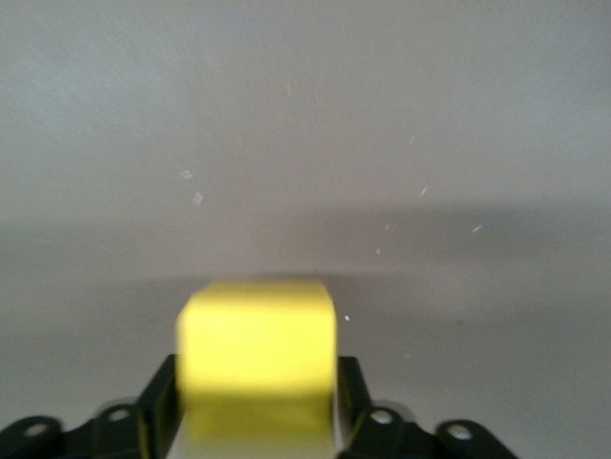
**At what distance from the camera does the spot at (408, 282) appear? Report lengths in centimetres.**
22.8 centimetres.

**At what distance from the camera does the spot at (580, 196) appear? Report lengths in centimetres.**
22.0 centimetres.

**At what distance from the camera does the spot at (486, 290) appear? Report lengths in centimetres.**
22.9 centimetres.

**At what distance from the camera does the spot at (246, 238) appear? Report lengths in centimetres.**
22.2 centimetres.

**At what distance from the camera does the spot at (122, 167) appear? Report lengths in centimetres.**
21.3 centimetres.

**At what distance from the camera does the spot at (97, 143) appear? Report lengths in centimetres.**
21.1 centimetres.

